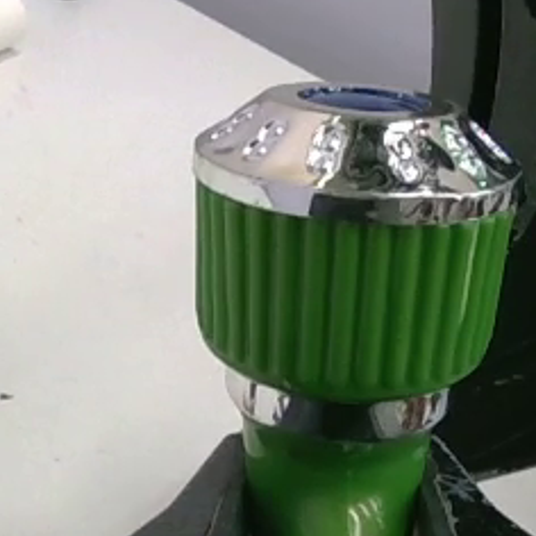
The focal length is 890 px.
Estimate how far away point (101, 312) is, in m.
0.423
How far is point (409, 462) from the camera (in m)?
0.115
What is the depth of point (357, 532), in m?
0.113
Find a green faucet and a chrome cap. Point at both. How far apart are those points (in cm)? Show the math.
Green faucet: pixel (353, 203), depth ≈ 9.2 cm
Chrome cap: pixel (307, 151), depth ≈ 9.5 cm
Offset across the image ≈ 0.8 cm
Depth offset = 9.5 − 9.2 = 0.3 cm
Total distance = √(offset across the image² + depth offset²) = √(0.8² + 0.3²) = 0.9 cm
